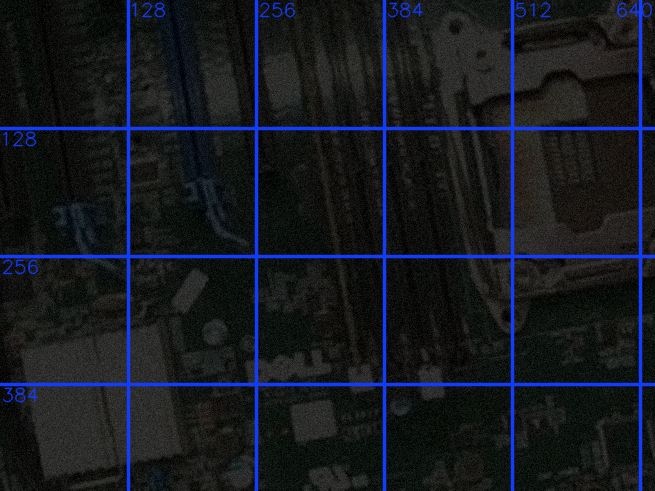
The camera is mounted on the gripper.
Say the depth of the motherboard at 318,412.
26.8 cm
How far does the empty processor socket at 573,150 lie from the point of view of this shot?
26.9 cm
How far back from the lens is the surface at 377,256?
26.6 cm
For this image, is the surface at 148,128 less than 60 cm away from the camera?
Yep
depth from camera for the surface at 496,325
26.8 cm
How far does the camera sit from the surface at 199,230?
27.5 cm
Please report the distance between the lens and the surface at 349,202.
27.2 cm
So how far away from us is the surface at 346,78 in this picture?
27.5 cm
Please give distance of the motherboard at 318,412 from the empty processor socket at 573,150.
11.6 cm
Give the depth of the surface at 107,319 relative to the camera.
27.5 cm
